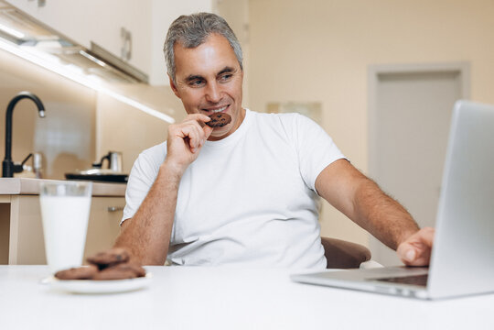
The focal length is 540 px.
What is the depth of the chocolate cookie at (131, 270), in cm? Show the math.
Opposite edges: (115, 270), (145, 270)
True size ≈ 3.8 cm
Apparent size = 145 − 115 = 30 px
Depth = focal length × true size ÷ apparent size = 540 × 3.8 ÷ 30 = 68.4 cm
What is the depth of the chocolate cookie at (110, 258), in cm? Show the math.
Opposite edges: (89, 264), (126, 252)
True size ≈ 4.8 cm
Apparent size = √((126 − 89)² + (264 − 252)²) = 39 px
Depth = focal length × true size ÷ apparent size = 540 × 4.8 ÷ 39 = 66.5 cm
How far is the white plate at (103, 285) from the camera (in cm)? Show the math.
Opposite edges: (43, 282), (151, 280)
True size ≈ 12.8 cm
Apparent size = √((151 − 43)² + (282 − 280)²) = 108 px
Depth = focal length × true size ÷ apparent size = 540 × 12.8 ÷ 108 = 64.0 cm
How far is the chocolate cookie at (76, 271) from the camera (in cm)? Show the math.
Opposite edges: (55, 277), (98, 270)
True size ≈ 5.4 cm
Apparent size = √((98 − 55)² + (277 − 270)²) = 44 px
Depth = focal length × true size ÷ apparent size = 540 × 5.4 ÷ 44 = 66.3 cm
